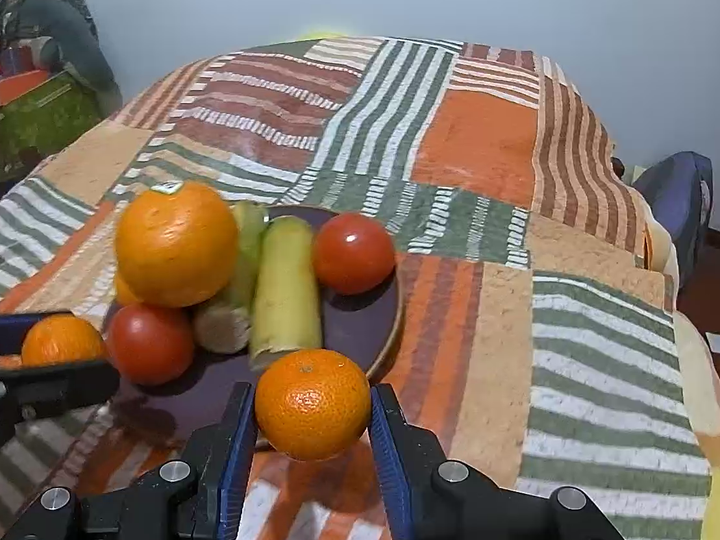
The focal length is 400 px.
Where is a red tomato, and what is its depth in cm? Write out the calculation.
Pixel: (354, 254)
Endpoints: (312, 253), (394, 253)
Size in pixels = 394 − 312 = 82 px
Actual size ≈ 4.5 cm
Depth = focal length × actual size / size in pixels = 400 × 4.5 / 82 = 22.0 cm
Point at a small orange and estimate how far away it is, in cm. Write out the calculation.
Pixel: (311, 397)
Endpoints: (254, 405), (370, 405)
Size in pixels = 370 − 254 = 116 px
Actual size ≈ 3.2 cm
Depth = focal length × actual size / size in pixels = 400 × 3.2 / 116 = 11.0 cm
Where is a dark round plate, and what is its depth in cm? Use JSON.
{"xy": [361, 327], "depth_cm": 20.9}
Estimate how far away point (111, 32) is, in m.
1.149
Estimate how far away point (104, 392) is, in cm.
12.6
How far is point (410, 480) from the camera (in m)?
0.076
